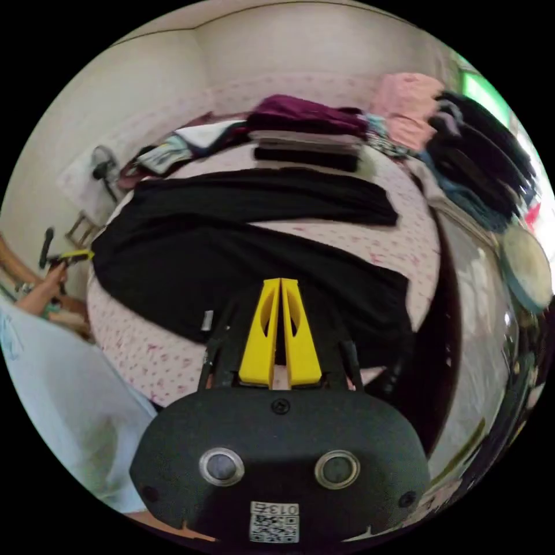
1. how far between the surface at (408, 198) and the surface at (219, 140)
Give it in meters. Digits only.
0.710
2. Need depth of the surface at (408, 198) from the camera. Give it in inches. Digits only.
12.8
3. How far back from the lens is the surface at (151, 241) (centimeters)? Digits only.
32.4
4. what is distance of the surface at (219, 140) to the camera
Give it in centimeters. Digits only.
48.5
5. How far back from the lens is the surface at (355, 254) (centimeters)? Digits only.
26.1
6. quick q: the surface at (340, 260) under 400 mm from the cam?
Yep.
